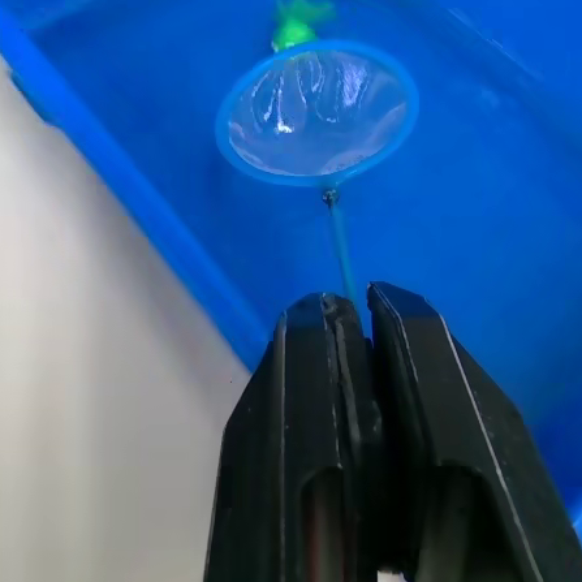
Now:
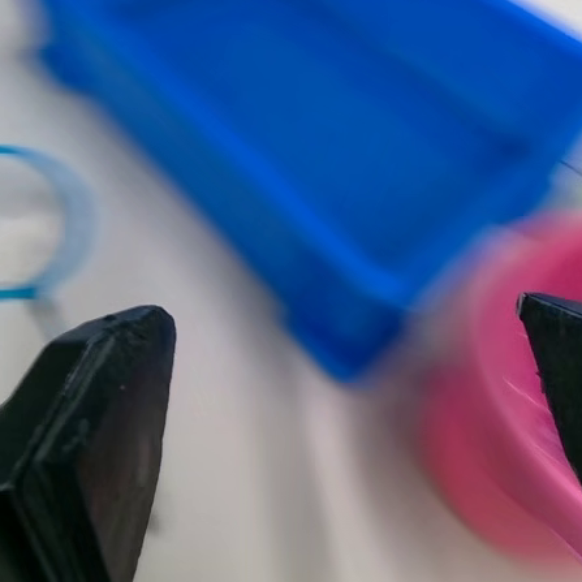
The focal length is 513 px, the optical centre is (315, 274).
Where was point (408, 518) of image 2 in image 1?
out of view
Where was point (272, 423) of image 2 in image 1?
out of view
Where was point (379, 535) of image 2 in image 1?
out of view
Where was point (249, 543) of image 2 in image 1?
out of view
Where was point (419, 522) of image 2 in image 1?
out of view
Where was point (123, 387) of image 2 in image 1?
on the gripper
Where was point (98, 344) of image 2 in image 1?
on the gripper
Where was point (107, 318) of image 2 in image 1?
on the gripper
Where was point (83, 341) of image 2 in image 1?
on the gripper
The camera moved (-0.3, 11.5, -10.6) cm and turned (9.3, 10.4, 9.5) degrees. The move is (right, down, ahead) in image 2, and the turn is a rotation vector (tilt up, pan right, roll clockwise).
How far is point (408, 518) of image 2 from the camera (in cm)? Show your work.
Match in image 1: out of view, so can't triangulate
Depth by eye ≈ 18.6 cm
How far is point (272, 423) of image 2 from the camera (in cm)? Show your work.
Match in image 1: out of view, so can't triangulate
Depth by eye ≈ 20.1 cm
